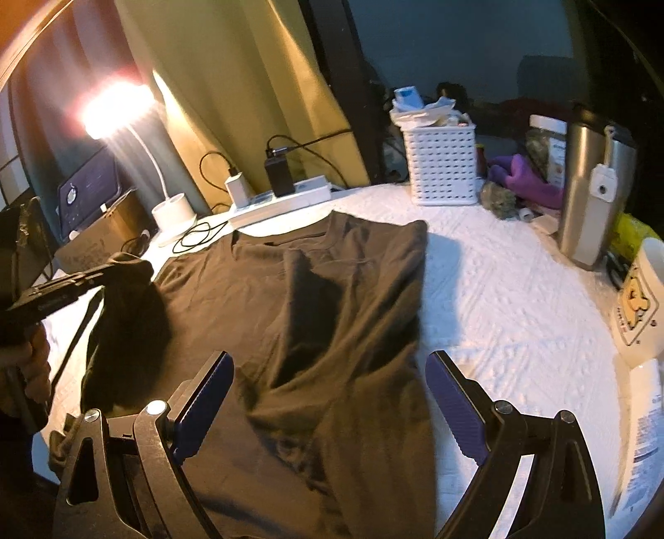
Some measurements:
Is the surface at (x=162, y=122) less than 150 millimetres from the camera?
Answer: No
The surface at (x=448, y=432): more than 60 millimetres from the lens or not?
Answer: Yes
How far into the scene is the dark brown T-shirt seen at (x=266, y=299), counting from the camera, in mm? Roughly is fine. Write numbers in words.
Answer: Two hundred sixty-seven millimetres
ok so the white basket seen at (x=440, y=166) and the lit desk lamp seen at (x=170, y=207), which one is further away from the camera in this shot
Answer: The lit desk lamp
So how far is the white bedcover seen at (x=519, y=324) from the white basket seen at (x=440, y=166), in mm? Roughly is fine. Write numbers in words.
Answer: Two hundred twenty-five millimetres
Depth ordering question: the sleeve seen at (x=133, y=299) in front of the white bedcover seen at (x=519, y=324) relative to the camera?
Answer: No
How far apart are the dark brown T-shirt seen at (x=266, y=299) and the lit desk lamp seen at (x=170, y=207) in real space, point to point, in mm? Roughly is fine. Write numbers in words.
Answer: Three hundred ninety-five millimetres
